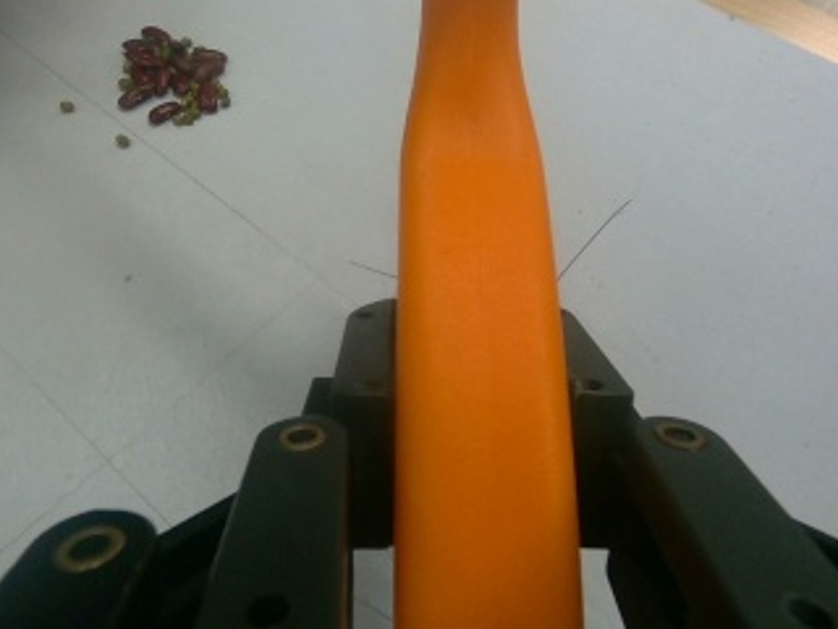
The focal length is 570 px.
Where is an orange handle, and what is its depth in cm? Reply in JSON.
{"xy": [485, 486], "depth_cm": 7.0}
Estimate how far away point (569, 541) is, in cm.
6.9
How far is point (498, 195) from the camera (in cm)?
8.9
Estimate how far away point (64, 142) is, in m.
0.23
